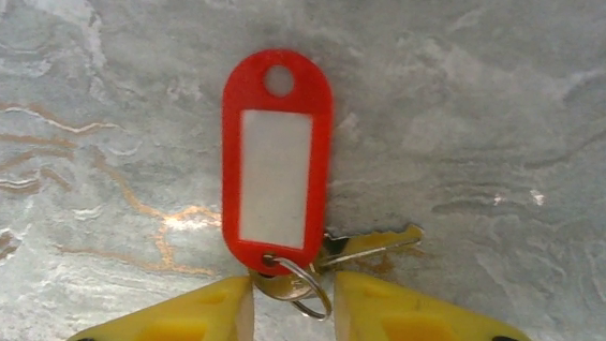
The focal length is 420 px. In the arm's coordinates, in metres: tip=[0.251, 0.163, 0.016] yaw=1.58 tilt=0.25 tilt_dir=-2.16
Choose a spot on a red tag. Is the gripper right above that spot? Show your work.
Red tag: pixel (275, 163)
Going straight down, the gripper lands at: (294, 294)
Error right in the image ~ -0.004 m
Error up in the image ~ 0.030 m
Image right, in the arm's axes = (cos(yaw), sin(yaw)) = (cos(1.58), sin(1.58)) = (-0.009, 1.000)
Image up, in the arm's axes = (-sin(yaw), cos(yaw)) = (-1.000, -0.009)
Move = error right * image right + error up * image up = -0.004 * (-0.009, 1.000) + 0.030 * (-1.000, -0.009) = (-0.030, -0.004) m
Target = tip + move = (0.251, 0.163) + (-0.030, -0.004) = (0.221, 0.159) m
Distance to move = sqrt((-0.030)**2 + (-0.004)**2) = 0.030 m
Lined up (within 0.02 m)? 0.030 >= 0.02, so no
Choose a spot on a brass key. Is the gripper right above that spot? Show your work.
Brass key: pixel (377, 245)
Going straight down, the gripper lands at: (294, 294)
Error right in the image ~ 0.017 m
Error up in the image ~ 0.013 m
Image right, in the arm's axes = (cos(yaw), sin(yaw)) = (cos(1.58), sin(1.58)) = (-0.009, 1.000)
Image up, in the arm's axes = (-sin(yaw), cos(yaw)) = (-1.000, -0.009)
Move = error right * image right + error up * image up = 0.017 * (-0.009, 1.000) + 0.013 * (-1.000, -0.009) = (-0.013, 0.017) m
Target = tip + move = (0.251, 0.163) + (-0.013, 0.017) = (0.238, 0.180) m
Distance to move = sqrt((-0.013)**2 + 0.017**2) = 0.021 m
Lined up (within 0.02 m)? 0.021 >= 0.02, so no
